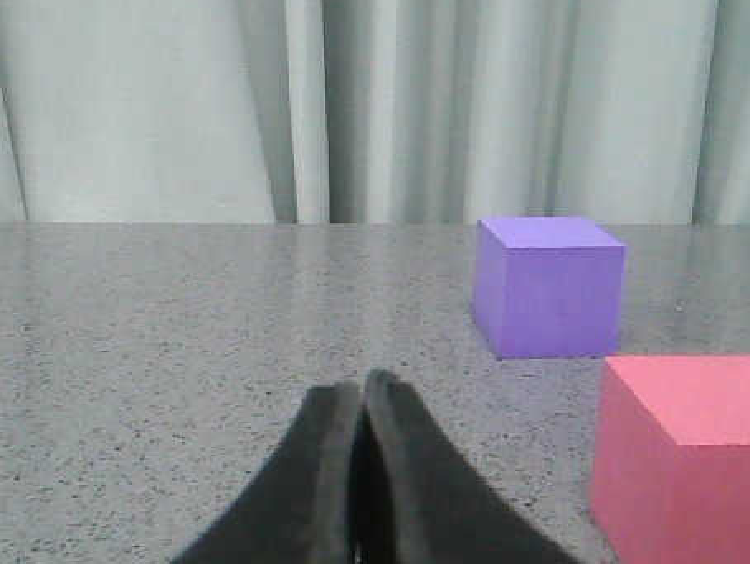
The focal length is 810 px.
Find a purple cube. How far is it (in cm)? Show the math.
Pixel: (547, 283)
Endpoints: (474, 287), (621, 287)
Size in pixels = 621 − 474 = 147 px
Actual size ≈ 8.0 cm
Depth = focal length × actual size ÷ size in pixels = 810 × 8.0 ÷ 147 = 44.1 cm
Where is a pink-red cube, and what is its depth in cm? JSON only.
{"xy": [729, 482], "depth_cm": 22.6}
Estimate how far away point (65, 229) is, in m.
0.636
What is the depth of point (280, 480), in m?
0.089
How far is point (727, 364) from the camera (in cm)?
27.2
